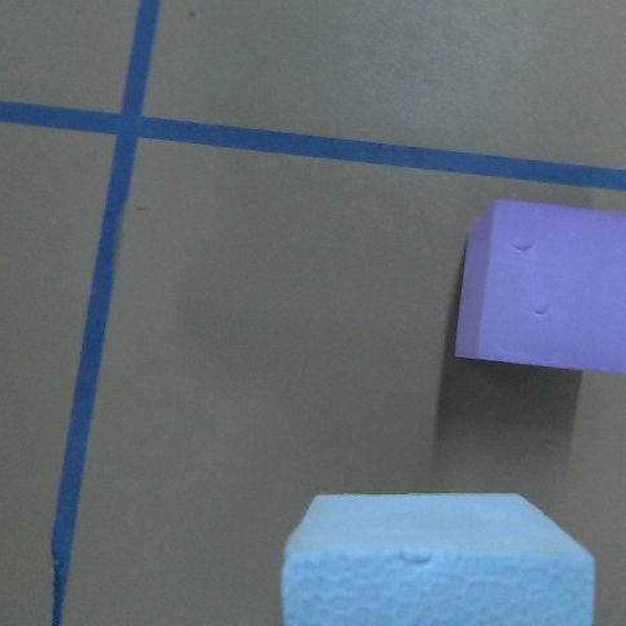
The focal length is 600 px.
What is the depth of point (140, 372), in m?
0.28
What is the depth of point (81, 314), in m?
0.28
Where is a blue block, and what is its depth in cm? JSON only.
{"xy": [458, 560], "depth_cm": 11.8}
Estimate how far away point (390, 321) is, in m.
0.28
